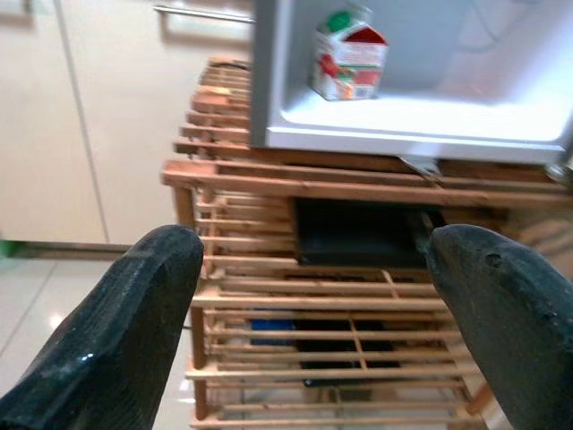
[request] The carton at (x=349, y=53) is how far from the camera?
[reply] About 17.6 in from the camera.
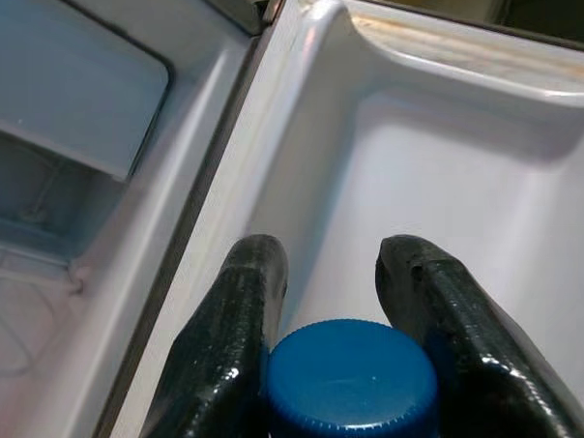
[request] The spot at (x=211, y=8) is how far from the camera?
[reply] About 10.6 in from the camera.
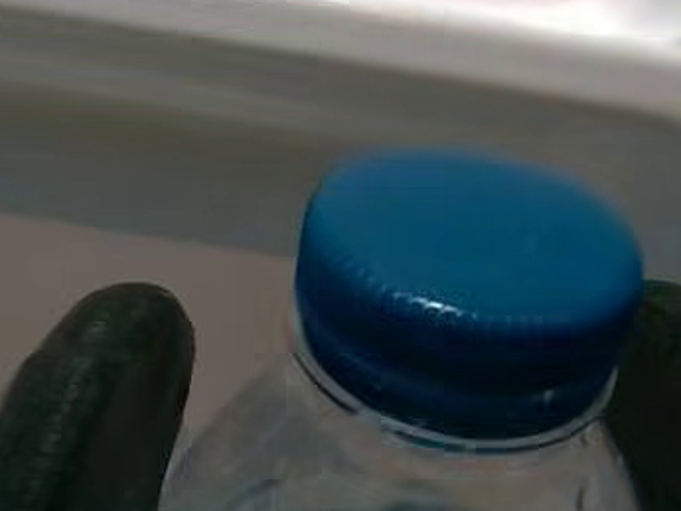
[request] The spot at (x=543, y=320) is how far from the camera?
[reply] About 2.5 in from the camera.
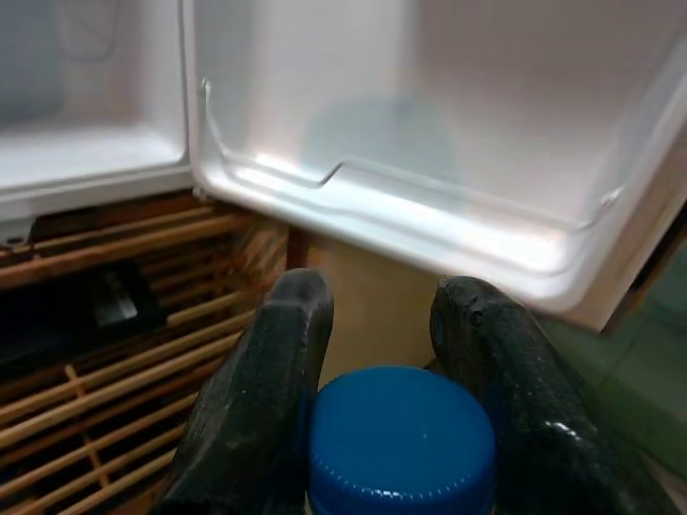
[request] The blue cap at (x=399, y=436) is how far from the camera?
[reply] About 2.5 in from the camera.
